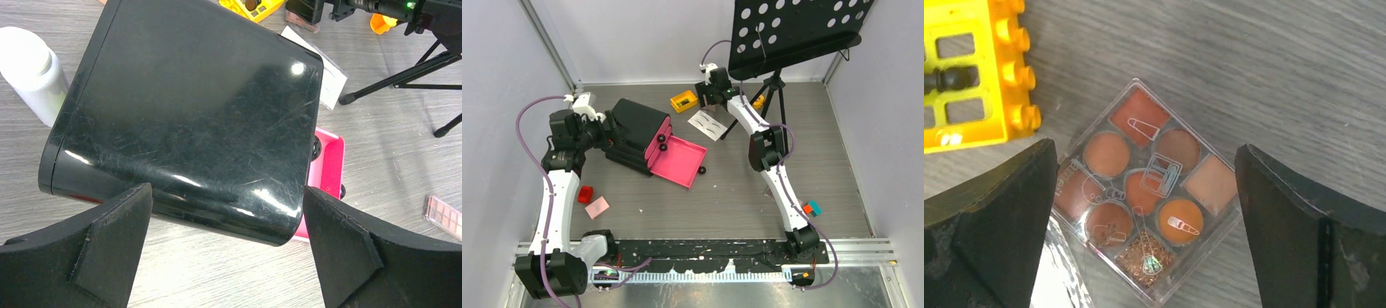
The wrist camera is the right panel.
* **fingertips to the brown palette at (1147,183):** 0.7 in.
